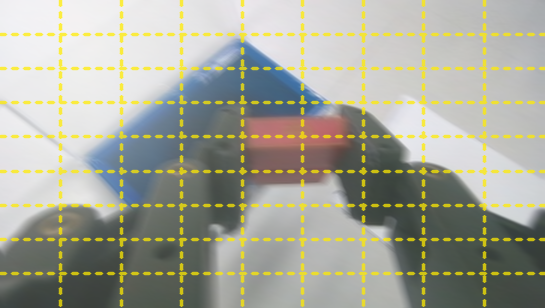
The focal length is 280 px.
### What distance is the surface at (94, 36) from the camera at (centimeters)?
22.1

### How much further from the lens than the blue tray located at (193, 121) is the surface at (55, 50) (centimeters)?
3.5

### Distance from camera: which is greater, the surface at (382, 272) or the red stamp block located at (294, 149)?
surface at (382, 272)

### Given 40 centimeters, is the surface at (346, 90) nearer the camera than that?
Yes

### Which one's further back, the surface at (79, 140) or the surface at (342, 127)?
surface at (79, 140)

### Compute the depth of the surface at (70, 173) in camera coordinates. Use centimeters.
17.6

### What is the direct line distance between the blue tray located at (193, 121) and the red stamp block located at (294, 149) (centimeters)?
10.3

